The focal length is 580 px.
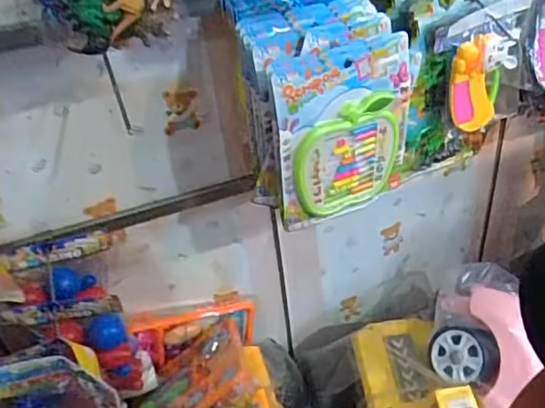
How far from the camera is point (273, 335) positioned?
1.533 meters

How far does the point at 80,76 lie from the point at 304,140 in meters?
0.384

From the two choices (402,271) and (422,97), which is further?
(402,271)

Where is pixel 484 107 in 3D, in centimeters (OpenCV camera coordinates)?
(38.0, -17.4, 99.2)

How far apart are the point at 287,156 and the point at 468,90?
0.369 metres

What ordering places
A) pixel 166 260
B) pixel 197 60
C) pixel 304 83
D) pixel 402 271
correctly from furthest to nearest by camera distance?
pixel 402 271
pixel 166 260
pixel 197 60
pixel 304 83

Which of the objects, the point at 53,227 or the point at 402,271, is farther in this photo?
the point at 402,271

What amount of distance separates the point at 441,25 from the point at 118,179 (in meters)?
0.645

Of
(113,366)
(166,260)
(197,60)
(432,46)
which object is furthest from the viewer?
(166,260)

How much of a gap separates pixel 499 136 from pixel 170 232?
827 millimetres

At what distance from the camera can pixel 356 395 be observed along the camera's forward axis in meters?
1.321

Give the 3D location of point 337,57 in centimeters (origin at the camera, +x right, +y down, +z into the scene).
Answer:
(8.8, -19.5, 75.7)

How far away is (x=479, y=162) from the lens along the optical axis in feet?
4.683

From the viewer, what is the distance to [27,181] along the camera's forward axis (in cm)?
107.2

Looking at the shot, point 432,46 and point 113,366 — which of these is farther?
point 113,366

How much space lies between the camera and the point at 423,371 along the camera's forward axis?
4.036ft

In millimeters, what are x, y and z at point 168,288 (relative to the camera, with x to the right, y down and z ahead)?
(-229, 192, 1352)

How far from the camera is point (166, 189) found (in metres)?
1.163

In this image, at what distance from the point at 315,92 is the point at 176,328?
0.756 metres

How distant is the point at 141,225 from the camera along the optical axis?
1199mm

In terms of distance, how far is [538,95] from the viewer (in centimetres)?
105.6

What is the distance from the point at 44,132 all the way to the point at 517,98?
84.9cm

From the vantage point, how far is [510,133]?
140.2cm
